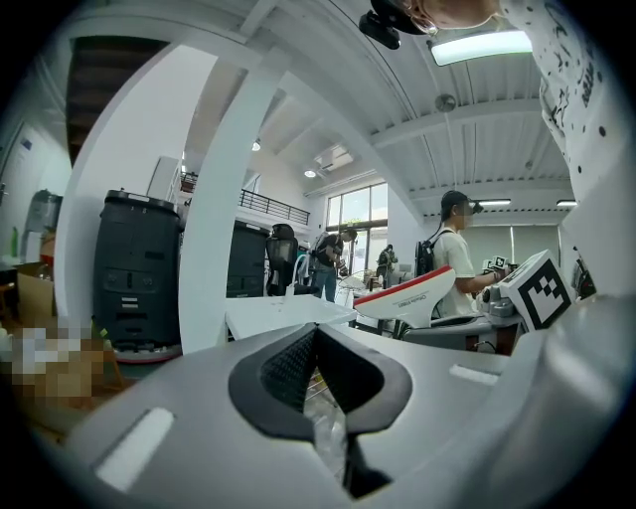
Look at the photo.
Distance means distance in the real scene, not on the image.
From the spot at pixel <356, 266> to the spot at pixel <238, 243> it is 551.6 centimeters.
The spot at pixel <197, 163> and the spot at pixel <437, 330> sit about 688.4 centimeters from each other.
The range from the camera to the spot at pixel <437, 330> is 12.7 centimeters.
